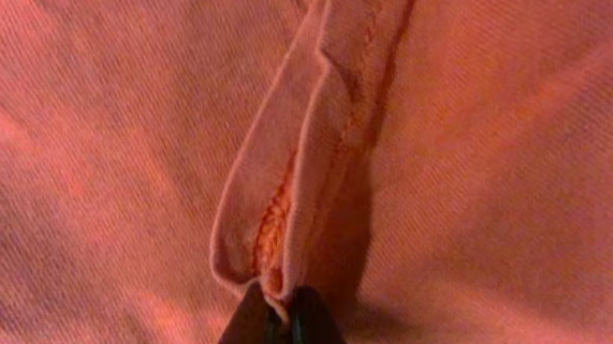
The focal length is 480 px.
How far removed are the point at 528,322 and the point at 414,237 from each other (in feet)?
0.10

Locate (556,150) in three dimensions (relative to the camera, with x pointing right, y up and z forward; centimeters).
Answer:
(4.9, 0.5, 9.7)

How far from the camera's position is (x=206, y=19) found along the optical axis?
87 millimetres

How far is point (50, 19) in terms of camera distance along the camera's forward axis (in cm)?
8.2

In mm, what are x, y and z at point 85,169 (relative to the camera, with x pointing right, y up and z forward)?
(-42, 1, 88)

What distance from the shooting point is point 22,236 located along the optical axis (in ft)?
0.29

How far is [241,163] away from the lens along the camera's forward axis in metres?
0.09

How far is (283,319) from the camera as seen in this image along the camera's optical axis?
8.6 cm

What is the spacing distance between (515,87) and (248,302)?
6.6 cm

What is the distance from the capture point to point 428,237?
0.319 feet

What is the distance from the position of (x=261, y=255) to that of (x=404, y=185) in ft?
0.10

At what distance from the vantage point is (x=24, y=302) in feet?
0.30

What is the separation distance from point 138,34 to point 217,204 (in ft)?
0.12

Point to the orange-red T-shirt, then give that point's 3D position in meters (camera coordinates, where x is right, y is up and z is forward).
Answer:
(109,79), at (-0.037, 0.017, 0.086)

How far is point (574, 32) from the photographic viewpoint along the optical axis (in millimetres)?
92
